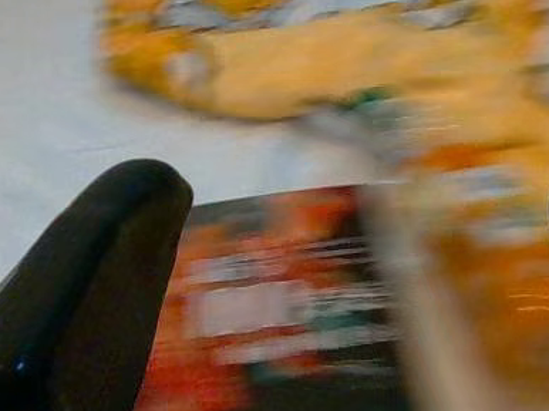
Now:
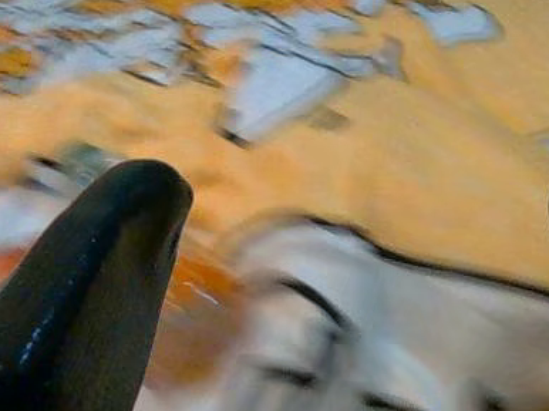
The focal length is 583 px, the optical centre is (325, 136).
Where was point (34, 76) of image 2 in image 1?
[285, 9]
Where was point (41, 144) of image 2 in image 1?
[321, 83]
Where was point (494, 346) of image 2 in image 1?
out of view
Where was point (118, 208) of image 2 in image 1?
on the gripper
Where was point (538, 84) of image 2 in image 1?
out of view
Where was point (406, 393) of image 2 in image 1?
out of view
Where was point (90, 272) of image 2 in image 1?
on the gripper
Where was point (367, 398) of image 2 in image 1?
out of view
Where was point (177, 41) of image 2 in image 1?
out of view
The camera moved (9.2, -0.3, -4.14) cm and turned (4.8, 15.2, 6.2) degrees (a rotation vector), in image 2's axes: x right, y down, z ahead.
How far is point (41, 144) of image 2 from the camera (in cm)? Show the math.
In image 1: (321, 83)
Lens distortion: small
Without the rotation = (321, 83) rotated by (-4.8, -15.2, -6.2) degrees = (160, 140)
Shift in x = 160 - 41 = 119 px
Pixels from centre = 160 - 325 = -165 px
Depth = (focal length * move right - pixels from centre * move ahead) / shift = (583 * 9.2 - (-165) * (-4.14)) / 119 = (5363.6 - 683.1) / 119 = 4680.5 / 119 = 39.3 cm
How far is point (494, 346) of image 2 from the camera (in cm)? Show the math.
In image 1: out of view, so can't triangulate
Estimated depth: about 26.0 cm
